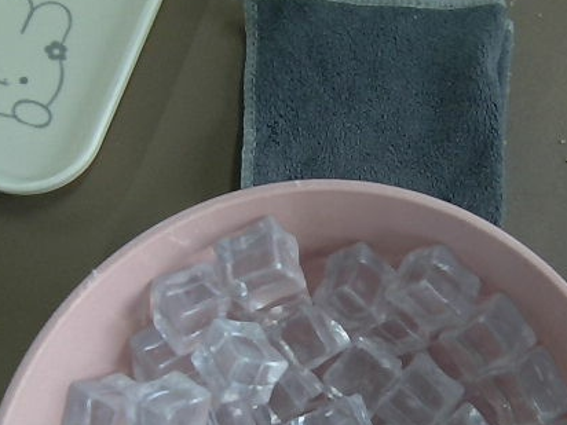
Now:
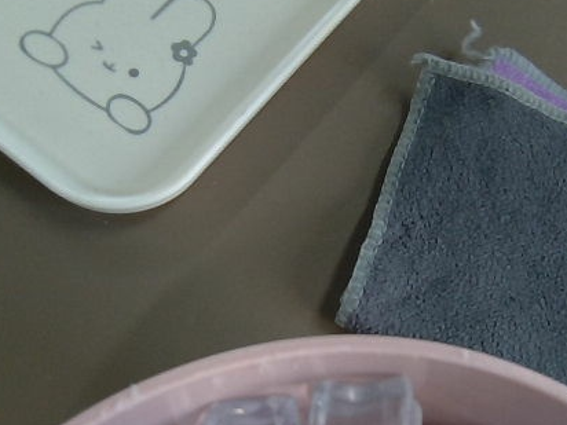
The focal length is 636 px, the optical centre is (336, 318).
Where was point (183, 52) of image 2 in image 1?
[56, 51]
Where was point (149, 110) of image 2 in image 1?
[46, 105]
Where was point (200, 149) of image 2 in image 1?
[95, 121]
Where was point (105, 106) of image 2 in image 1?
[11, 114]
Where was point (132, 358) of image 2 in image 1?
hidden
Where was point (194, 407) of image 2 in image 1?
[142, 287]
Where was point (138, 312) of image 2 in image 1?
[95, 259]
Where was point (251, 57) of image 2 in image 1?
[109, 36]
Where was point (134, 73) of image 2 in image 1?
[24, 80]
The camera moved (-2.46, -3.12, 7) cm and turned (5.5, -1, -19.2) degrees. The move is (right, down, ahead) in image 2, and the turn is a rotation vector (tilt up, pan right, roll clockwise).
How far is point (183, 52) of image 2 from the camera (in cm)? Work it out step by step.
Same point in image 1: (56, 51)
Lens distortion: small
Without the rotation = (56, 51) rotated by (-5.5, 1, 19.2) degrees = (168, 50)
Disparity in x = 168 - 183 = -15 px
Pixels from centre = 168 - 336 = -168 px
Depth = (focal length * move right - pixels from centre * move ahead) / disparity = (636 * (-2.46) - (-168) * 7) / (-15) = (-1564.56 - (-1176)) / (-15) = -388.56 / (-15) = 25.9 cm
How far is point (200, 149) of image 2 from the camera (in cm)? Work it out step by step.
Same point in image 1: (95, 121)
Lens distortion: small
Without the rotation = (95, 121) rotated by (-5.5, 1, 19.2) degrees = (180, 123)
Disparity in y = 123 - 149 = -26 px
Pixels from centre = 123 - 318 = -195 px
Depth = (focal length * move down - pixels from centre * move ahead) / disparity = (636 * (-3.12) - (-195) * 7) / (-26) = (-1984.32 - (-1365)) / (-26) = -619.32 / (-26) = 23.8 cm
